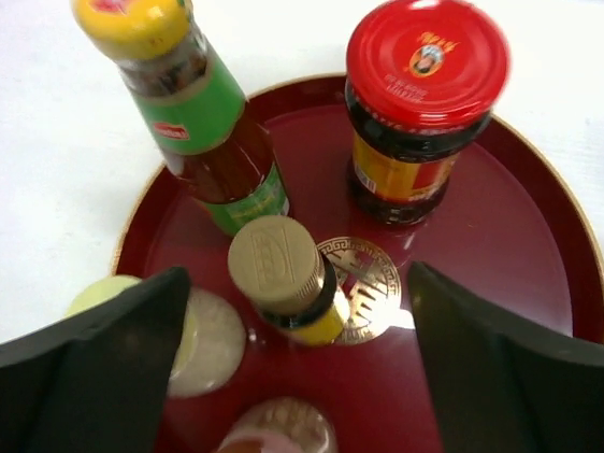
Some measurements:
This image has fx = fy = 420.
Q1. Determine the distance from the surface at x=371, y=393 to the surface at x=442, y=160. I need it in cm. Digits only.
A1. 14.7

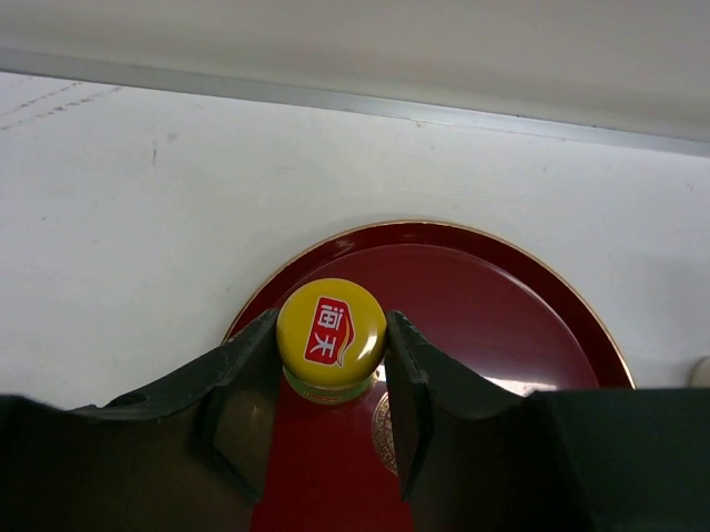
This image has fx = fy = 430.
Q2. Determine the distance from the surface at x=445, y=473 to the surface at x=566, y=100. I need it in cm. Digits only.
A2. 41.6

